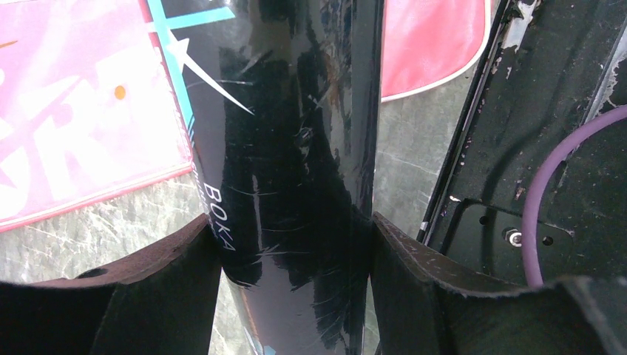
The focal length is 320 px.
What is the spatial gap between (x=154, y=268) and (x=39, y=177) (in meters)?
0.304

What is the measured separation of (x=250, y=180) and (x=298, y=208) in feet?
0.053

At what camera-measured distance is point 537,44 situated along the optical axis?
20.4cm

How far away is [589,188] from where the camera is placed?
20.2 centimetres

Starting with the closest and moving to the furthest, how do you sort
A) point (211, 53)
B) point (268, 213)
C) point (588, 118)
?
point (211, 53)
point (268, 213)
point (588, 118)

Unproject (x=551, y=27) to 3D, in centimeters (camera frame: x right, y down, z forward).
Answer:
(15.3, -9.7, 20.2)

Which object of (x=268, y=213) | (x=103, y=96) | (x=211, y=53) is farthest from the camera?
(x=103, y=96)

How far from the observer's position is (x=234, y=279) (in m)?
0.116

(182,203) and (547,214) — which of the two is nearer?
(547,214)

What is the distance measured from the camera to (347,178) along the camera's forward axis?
0.307 ft

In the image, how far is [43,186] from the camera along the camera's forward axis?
0.969ft

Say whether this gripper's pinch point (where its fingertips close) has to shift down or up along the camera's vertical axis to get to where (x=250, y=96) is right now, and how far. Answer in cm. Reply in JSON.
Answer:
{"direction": "up", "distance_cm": 3.7}

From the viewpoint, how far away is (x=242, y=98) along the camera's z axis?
74mm

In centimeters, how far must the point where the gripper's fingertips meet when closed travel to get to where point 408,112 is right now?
12.7

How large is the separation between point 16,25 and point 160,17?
33.6 cm

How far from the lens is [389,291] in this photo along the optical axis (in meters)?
0.106

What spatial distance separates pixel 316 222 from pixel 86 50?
294mm

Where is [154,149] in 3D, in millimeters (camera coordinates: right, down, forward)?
(-132, -25, 265)

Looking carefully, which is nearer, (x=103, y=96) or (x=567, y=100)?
(x=567, y=100)

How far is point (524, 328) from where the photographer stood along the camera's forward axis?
0.145ft

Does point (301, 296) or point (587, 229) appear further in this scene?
point (587, 229)

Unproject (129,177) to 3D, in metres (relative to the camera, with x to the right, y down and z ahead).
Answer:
(-0.158, -0.002, 0.274)

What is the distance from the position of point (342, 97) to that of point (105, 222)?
1.011 ft

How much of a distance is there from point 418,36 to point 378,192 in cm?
10.9

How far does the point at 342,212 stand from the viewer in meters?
0.099

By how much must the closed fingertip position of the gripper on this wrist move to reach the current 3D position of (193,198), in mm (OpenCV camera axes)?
(-97, -1, 127)

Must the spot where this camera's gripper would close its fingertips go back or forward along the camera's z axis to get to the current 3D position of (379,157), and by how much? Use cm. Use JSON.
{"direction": "forward", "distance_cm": 8.7}
